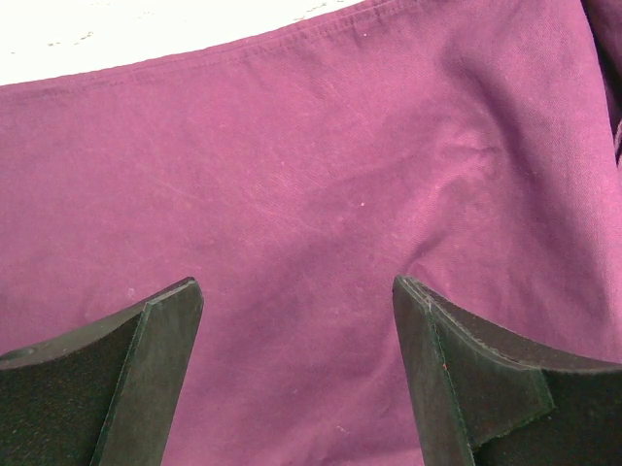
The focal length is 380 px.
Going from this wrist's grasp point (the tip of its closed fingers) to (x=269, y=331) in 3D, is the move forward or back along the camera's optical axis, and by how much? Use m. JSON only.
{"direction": "forward", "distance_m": 0.086}

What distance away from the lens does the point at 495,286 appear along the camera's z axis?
0.813 ft

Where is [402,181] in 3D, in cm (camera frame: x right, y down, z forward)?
(5.5, -3.5, 23.6)

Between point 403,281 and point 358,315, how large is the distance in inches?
4.06

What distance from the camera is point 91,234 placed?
0.24m

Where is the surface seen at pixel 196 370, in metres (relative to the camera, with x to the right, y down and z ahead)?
(-0.074, 0.083, 0.237)

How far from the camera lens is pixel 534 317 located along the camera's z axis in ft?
0.77

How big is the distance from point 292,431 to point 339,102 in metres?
0.21

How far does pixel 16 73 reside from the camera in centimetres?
24.0

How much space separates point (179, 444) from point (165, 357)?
157 millimetres

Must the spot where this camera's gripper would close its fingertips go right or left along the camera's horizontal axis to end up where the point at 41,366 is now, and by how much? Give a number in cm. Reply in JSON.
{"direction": "left", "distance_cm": 4.0}

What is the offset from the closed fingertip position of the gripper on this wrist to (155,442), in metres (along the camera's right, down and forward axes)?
(-0.037, 0.039, -0.043)

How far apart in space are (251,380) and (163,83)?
0.647 feet

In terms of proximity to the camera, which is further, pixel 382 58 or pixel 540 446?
pixel 382 58

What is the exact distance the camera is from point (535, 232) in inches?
9.23

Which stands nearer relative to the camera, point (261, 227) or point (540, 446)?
point (540, 446)

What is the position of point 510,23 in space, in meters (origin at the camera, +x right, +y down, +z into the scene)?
(0.114, -0.124, 0.218)

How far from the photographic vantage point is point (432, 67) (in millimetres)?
247

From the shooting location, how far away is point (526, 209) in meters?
0.24

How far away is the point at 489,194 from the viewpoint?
245 millimetres

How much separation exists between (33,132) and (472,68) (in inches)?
10.90

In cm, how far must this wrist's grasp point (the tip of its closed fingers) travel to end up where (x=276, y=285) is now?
10.0

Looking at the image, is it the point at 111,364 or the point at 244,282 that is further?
the point at 244,282

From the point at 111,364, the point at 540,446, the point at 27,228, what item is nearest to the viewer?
the point at 540,446

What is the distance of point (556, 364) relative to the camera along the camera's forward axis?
6.3 centimetres

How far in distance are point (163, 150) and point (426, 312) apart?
0.666 ft

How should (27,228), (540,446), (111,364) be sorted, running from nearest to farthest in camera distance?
(540,446) → (111,364) → (27,228)
